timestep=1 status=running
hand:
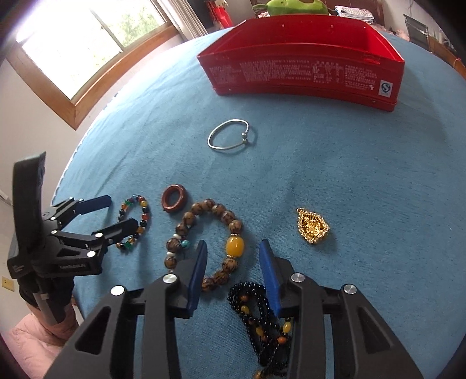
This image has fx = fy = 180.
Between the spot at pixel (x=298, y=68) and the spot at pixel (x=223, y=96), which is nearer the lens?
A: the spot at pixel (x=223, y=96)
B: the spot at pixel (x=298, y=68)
B
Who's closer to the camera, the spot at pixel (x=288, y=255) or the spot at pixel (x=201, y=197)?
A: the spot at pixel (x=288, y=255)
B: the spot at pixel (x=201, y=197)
A
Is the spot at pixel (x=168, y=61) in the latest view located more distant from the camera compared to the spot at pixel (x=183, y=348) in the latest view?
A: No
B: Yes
B
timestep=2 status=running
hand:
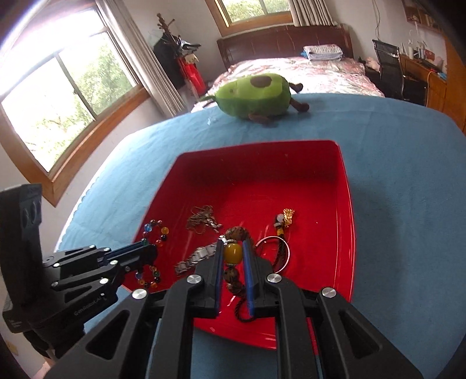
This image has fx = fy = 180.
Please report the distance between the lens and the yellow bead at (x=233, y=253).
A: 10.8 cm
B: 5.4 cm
A
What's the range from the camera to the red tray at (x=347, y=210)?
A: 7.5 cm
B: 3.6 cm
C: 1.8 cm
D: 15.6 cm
D
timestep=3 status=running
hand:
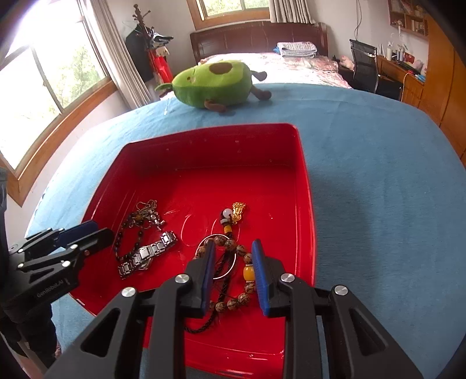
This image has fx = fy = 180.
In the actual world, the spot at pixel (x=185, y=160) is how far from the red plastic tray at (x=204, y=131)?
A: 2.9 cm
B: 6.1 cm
B
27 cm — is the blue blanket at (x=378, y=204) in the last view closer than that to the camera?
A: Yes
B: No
A
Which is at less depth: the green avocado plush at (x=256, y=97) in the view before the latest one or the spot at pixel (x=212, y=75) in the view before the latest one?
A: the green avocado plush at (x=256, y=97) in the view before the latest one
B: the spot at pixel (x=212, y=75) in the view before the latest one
A
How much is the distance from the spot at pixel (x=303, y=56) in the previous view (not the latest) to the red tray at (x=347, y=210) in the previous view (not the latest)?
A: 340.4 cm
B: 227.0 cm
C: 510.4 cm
B
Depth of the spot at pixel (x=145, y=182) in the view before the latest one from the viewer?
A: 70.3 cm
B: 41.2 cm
B
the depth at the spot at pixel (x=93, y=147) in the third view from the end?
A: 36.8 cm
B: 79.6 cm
A
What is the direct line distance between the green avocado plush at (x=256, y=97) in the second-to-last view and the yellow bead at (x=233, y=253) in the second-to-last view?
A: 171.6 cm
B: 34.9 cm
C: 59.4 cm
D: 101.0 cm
B
